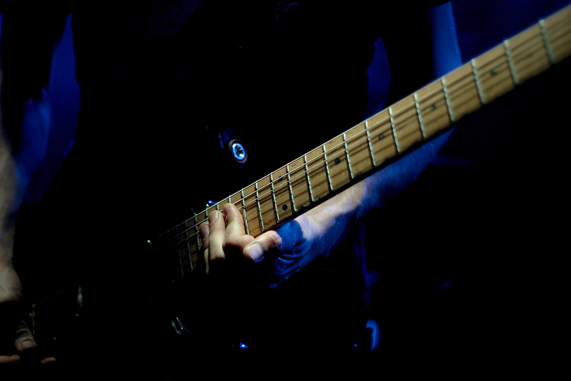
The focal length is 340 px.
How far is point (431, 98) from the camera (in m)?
0.337
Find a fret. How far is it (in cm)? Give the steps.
Location: (495, 73)
Endpoints: (493, 48), (495, 98)
Size in pixels = sqrt((495 - 493)**2 + (98 - 48)**2) = 50 px
True size ~ 4.4 cm
Depth = focal length * true size / size in pixels = 340 * 4.4 / 50 = 29.9 cm
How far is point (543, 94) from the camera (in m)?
0.542
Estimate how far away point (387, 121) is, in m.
0.359
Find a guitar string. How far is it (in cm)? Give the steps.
Location: (376, 126)
Endpoints: (157, 237), (538, 33)
Size in pixels = sqrt((538 - 157)**2 + (237 - 33)**2) = 432 px
True size ~ 43.6 cm
Depth = focal length * true size / size in pixels = 340 * 43.6 / 432 = 34.3 cm
